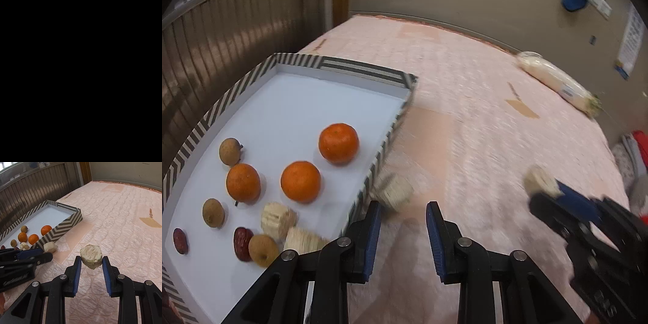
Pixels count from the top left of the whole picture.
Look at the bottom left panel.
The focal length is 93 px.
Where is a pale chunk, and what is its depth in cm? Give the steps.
Pixel: (91, 254)
Opposite edges: (88, 244), (95, 268)
Span in pixels = √((95 - 88)² + (268 - 244)²) = 25 px
True span ≈ 3.4 cm
Depth = focal length · true span / span in pixels = 93 · 3.4 / 25 = 12.6 cm
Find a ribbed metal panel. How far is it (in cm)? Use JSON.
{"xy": [29, 191], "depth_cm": 39.6}
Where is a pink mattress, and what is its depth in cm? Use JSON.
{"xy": [119, 212], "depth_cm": 27.1}
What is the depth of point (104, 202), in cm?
32.7
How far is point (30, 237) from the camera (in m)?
0.21
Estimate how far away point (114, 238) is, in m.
0.20
